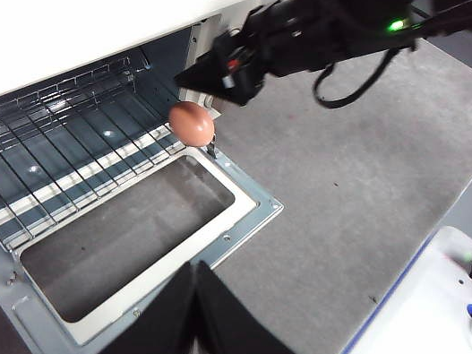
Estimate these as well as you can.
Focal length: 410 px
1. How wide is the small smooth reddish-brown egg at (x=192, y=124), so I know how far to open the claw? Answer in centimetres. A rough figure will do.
4
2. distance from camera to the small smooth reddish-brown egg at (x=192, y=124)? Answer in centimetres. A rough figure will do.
41
